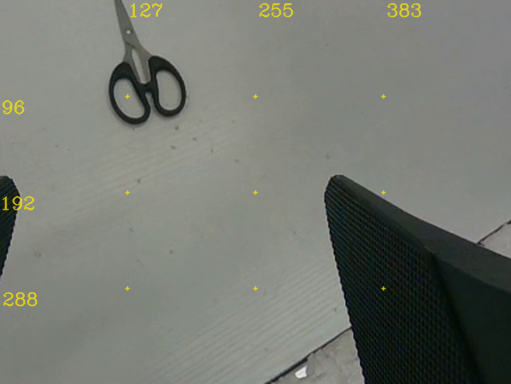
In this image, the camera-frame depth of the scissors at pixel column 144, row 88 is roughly 39.8 cm.
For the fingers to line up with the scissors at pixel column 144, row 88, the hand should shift 2.8 cm left.
